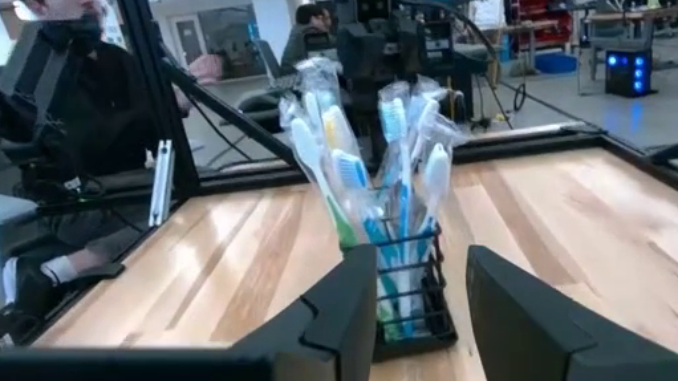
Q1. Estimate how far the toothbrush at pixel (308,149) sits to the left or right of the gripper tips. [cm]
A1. Should be 5.6 centimetres to the left.

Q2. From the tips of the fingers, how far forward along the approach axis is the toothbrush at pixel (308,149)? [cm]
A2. Roughly 16.8 centimetres ahead of the tips.

